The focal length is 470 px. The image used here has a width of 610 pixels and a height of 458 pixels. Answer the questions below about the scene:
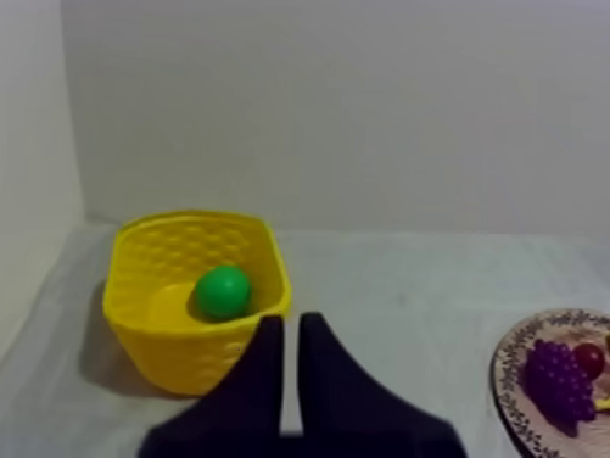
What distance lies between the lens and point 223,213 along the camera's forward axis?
61.4 centimetres

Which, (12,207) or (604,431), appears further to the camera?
(12,207)

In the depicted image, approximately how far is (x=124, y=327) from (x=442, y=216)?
1.950ft

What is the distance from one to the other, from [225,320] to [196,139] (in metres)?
0.32

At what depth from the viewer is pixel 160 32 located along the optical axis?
661mm

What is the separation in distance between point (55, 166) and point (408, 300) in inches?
22.63

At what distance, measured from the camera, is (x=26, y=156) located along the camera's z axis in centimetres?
56.4

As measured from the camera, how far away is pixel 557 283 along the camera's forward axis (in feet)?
2.29

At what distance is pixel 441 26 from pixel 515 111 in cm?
19.7

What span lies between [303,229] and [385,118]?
0.768 ft

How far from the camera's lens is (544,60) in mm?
696

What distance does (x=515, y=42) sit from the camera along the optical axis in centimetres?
68.3

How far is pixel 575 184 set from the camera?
2.625 feet

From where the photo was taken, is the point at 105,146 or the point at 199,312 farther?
the point at 105,146

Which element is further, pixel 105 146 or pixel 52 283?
pixel 105 146

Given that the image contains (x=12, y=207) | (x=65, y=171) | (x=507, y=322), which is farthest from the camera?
(x=65, y=171)

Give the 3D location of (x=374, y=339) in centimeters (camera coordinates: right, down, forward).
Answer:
(8.8, 13.8, 57.8)

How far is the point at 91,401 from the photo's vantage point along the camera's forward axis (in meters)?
0.45

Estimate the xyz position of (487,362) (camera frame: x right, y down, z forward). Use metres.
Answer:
(0.230, 0.165, 0.542)

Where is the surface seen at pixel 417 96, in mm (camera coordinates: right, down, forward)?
(182, -212, 724)

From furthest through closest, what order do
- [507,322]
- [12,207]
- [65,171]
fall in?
1. [65,171]
2. [507,322]
3. [12,207]

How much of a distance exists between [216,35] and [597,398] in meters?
0.74

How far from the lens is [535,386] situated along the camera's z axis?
0.48 metres
